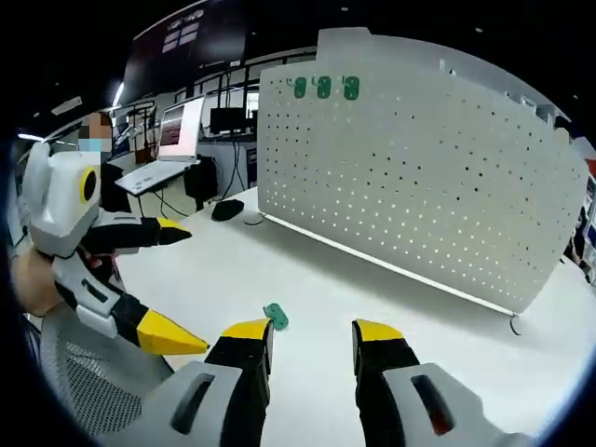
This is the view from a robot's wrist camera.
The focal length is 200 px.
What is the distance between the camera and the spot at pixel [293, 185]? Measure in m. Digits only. 0.412
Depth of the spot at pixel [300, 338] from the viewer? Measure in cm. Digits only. 23.4
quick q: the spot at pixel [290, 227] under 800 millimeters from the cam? yes
